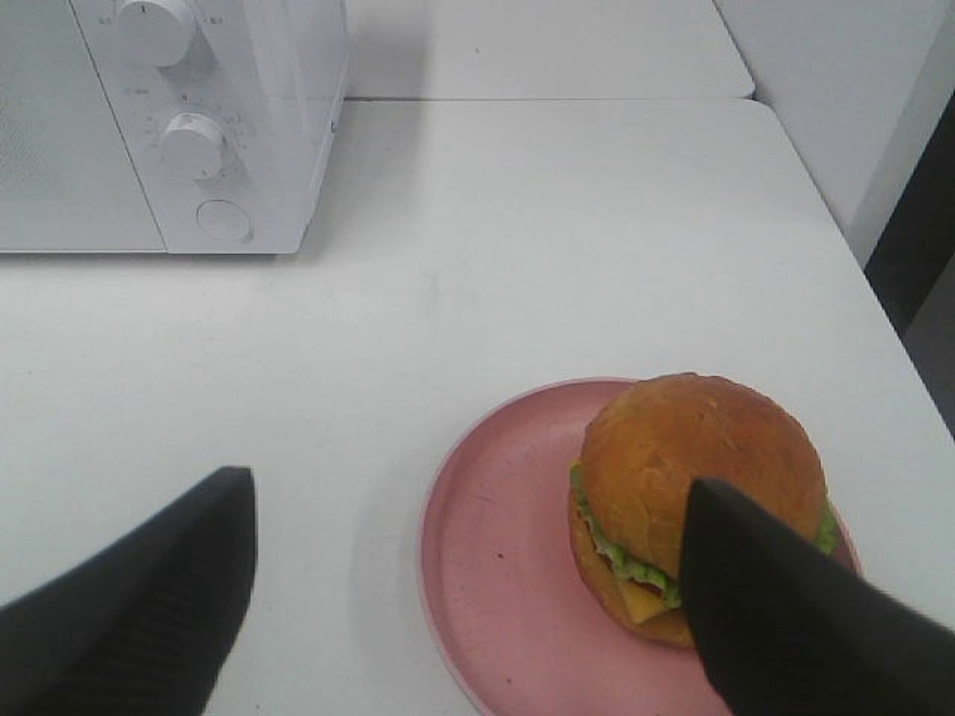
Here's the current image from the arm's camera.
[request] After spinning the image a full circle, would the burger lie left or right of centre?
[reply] right
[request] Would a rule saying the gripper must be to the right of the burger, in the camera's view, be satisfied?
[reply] no
